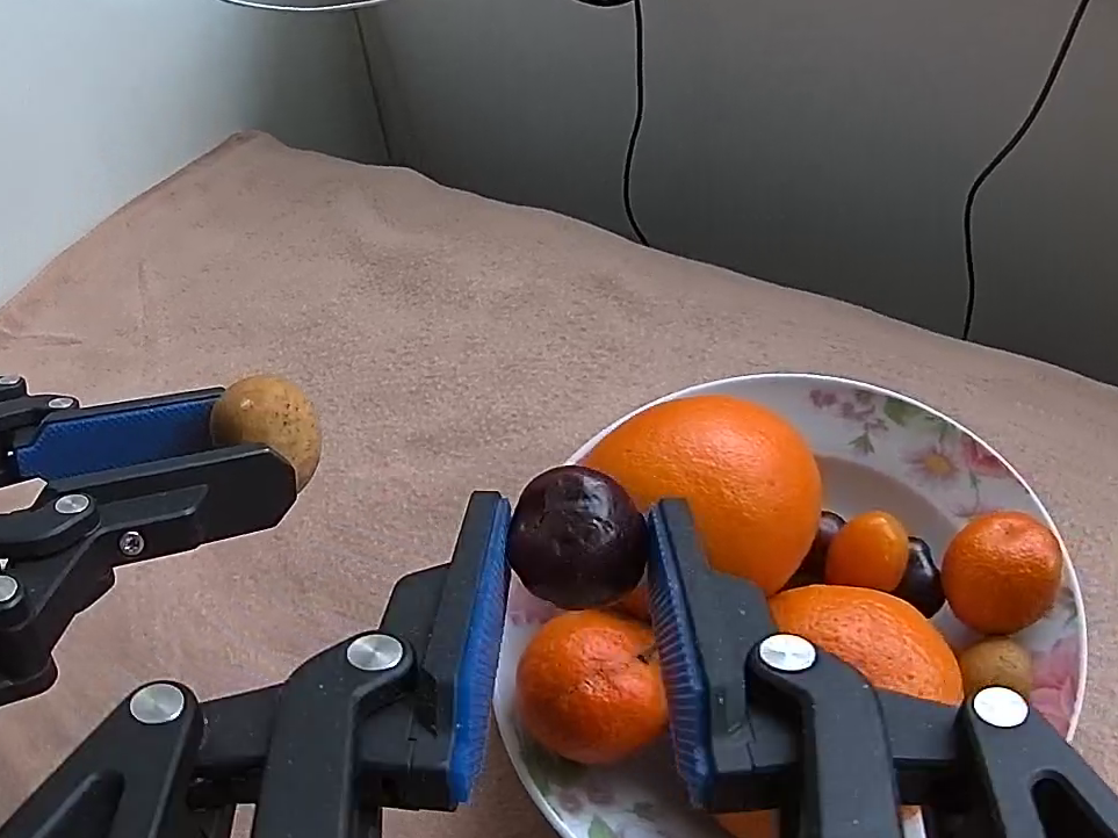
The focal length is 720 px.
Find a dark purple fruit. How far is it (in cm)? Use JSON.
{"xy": [575, 543], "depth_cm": 10.9}
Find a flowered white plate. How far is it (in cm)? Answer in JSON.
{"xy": [885, 448], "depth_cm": 22.8}
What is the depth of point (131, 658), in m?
0.207
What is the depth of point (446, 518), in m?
0.252
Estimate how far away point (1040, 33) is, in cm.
29.5
